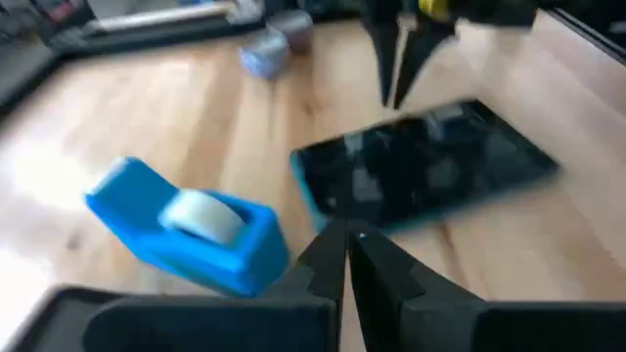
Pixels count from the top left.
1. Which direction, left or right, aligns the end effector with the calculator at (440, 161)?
right
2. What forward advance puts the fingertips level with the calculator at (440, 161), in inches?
6.2 inches
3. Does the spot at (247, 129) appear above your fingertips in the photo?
yes
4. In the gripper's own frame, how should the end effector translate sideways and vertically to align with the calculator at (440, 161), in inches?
right by 3.7 inches / down by 0.9 inches
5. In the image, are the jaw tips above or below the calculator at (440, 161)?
below
